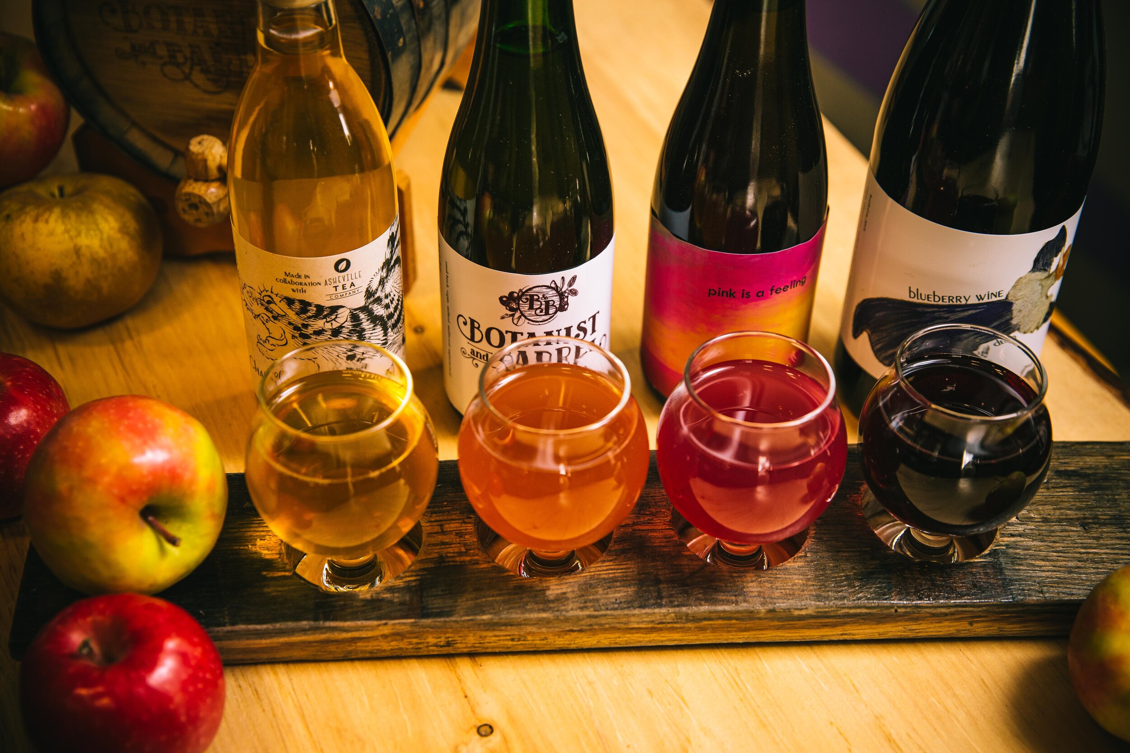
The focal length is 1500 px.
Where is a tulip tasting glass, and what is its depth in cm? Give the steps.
Position in the image: (341, 462)
Edge pixels: (330, 342), (355, 591)
Span in pixels = √((355 - 330)² + (591 - 342)²) = 250 px
Physical span ≈ 8.6 cm
Distance from the camera = focal length · physical span / span in pixels = 1500 · 8.6 / 250 = 51.6 cm
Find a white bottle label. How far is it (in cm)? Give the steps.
Position in the image: (944, 279)
Edge pixels: (849, 286), (1061, 272)
Span in pixels = √((1061 - 849)² + (286 - 272)²) = 212 px
Physical span ≈ 8.5 cm
Distance from the camera = focal length · physical span / span in pixels = 1500 · 8.5 / 212 = 60.1 cm
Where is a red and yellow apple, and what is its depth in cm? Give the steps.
Position in the image: (125, 494)
Edge pixels: (37, 551), (211, 440)
Span in pixels = √((211 - 37)² + (551 - 440)²) = 206 px
Physical span ≈ 7.2 cm
Distance from the camera = focal length · physical span / span in pixels = 1500 · 7.2 / 206 = 52.4 cm
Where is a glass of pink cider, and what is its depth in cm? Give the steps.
Position in the image: (750, 447)
Edge pixels: (735, 564), (766, 332)
Span in pixels = √((766 - 735)² + (564 - 332)²) = 234 px
Physical span ≈ 8.3 cm
Distance from the camera = focal length · physical span / span in pixels = 1500 · 8.3 / 234 = 53.2 cm
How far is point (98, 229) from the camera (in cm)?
66.2
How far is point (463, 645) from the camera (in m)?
0.551
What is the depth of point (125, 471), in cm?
51.9
